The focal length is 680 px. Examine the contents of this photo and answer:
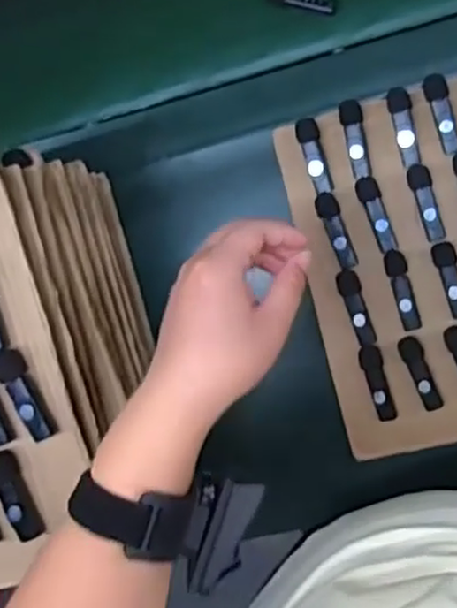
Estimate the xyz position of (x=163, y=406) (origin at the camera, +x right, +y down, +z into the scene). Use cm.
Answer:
(-3.3, 5.4, 38.1)

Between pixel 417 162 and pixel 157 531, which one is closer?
pixel 157 531

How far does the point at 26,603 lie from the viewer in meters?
0.384

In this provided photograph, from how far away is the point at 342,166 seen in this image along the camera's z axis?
557 millimetres

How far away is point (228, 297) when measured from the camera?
1.258 feet

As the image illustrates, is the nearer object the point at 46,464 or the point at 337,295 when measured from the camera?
the point at 46,464

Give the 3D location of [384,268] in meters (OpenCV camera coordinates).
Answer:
(0.131, -0.030, 0.562)

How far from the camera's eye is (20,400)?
1.632 ft

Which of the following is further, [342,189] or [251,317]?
[342,189]

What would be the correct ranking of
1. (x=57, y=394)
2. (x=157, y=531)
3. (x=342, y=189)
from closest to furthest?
(x=157, y=531) → (x=57, y=394) → (x=342, y=189)

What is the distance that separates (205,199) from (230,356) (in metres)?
0.303

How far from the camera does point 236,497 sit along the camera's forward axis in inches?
16.51

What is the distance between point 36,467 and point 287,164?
0.300 metres

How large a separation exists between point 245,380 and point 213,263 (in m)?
0.067

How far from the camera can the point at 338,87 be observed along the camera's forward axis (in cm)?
60.5

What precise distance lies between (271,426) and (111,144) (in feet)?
1.116

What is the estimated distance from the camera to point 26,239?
49.9 cm

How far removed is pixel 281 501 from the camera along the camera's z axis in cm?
75.7

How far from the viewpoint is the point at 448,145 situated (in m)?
0.528

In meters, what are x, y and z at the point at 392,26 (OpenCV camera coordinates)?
(0.146, -0.248, 0.571)

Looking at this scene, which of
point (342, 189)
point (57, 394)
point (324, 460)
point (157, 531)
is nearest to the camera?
point (157, 531)

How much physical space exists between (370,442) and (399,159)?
243mm
